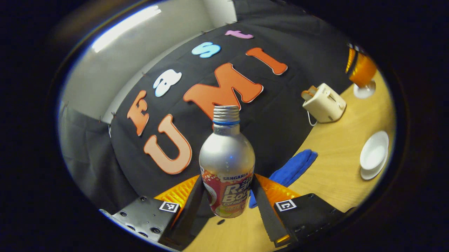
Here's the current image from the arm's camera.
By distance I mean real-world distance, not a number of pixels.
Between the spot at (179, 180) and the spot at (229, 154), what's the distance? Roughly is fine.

It's about 50 cm.

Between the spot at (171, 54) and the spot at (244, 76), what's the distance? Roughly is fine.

It's about 69 cm.

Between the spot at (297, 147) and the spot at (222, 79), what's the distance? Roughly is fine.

It's about 58 cm.

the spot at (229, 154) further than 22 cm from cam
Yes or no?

no

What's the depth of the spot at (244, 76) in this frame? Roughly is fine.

About 56 cm.

